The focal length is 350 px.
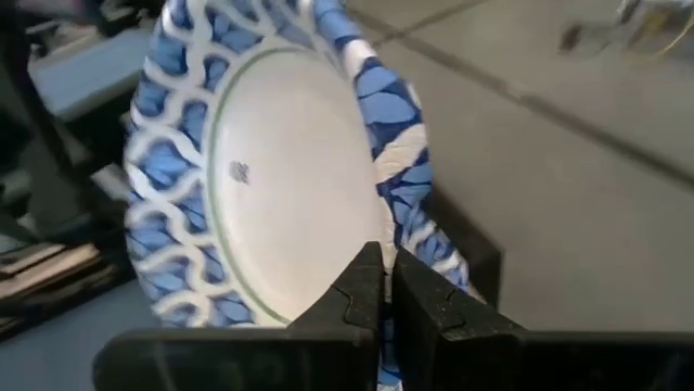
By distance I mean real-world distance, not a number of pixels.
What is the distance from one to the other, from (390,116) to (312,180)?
0.07m

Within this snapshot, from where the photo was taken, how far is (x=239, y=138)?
0.19m

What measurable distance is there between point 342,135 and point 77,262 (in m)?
0.65

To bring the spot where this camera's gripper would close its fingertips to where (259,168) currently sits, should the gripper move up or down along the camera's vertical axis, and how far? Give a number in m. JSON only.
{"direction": "up", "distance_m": 0.033}

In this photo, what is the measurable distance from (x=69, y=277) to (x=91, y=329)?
10.3 centimetres

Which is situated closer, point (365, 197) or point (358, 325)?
point (358, 325)

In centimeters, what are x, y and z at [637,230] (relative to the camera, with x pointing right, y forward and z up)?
(99.7, 120.2, -11.7)

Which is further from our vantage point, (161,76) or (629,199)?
(629,199)

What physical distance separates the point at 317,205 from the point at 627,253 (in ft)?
4.53

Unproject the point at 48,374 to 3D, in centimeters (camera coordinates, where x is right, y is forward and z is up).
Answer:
(-42.0, 48.5, -24.7)

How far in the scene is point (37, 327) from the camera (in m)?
0.55

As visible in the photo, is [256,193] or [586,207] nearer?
[256,193]

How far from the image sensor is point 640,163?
1397mm

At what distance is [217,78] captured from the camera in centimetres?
18.0

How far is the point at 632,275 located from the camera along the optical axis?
1.10m

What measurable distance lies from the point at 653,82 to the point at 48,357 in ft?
7.84

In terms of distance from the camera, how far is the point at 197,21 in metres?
0.16

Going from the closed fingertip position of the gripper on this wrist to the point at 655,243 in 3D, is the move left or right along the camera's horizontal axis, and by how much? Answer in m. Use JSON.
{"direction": "right", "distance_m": 1.010}

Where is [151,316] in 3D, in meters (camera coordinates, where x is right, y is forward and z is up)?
(-0.295, 0.517, -0.178)

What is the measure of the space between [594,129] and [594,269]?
768 millimetres

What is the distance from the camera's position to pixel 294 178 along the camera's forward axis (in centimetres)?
17.3

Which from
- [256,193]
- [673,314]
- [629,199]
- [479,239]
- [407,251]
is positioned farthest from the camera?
[629,199]

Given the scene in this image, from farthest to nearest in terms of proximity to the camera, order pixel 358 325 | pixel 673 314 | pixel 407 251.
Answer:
pixel 673 314, pixel 407 251, pixel 358 325

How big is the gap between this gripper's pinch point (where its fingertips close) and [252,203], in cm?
10.2

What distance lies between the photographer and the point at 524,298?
3.736 feet

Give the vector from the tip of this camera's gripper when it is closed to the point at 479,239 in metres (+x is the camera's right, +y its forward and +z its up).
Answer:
(0.257, 0.611, -0.069)

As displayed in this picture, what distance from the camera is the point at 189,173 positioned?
0.19 m
